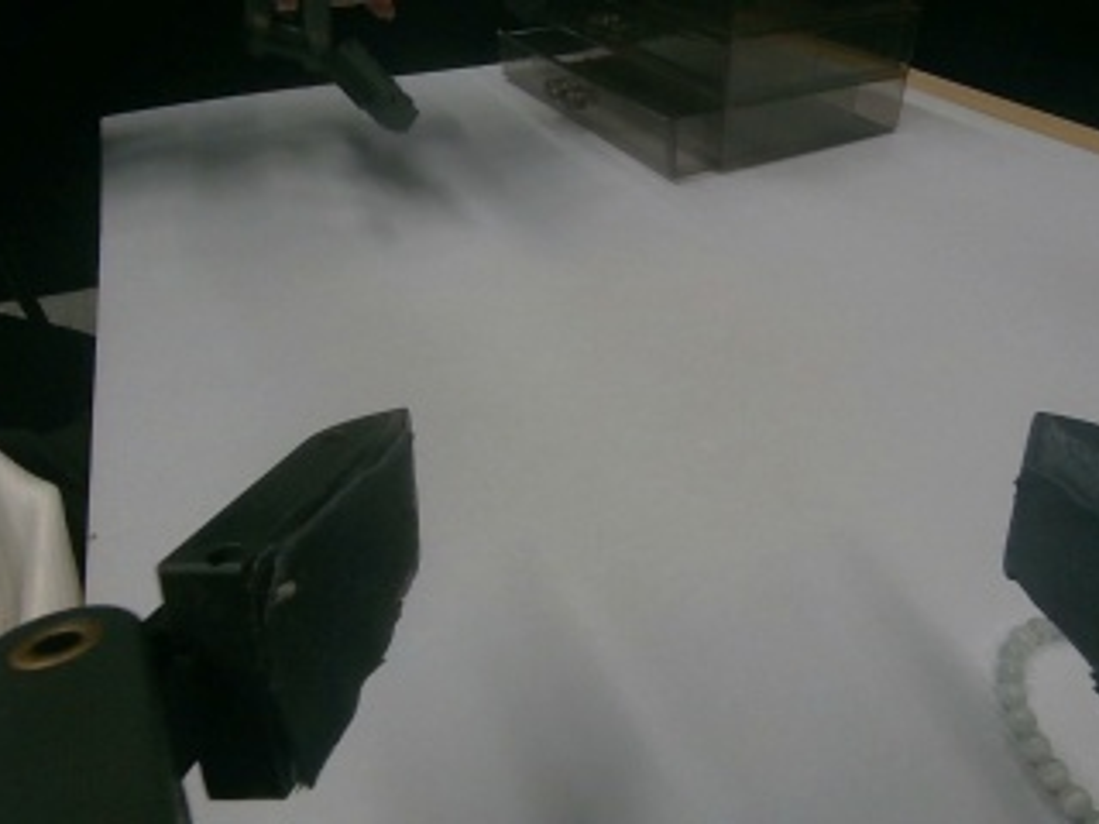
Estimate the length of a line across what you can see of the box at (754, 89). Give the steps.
True span ≈ 24.2 cm
Endpoints: (527, 89), (901, 89)
Span in pixels = 901 − 527 = 374 px
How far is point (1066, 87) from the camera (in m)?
1.48
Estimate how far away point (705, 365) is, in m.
0.27
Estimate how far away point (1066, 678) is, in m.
0.17
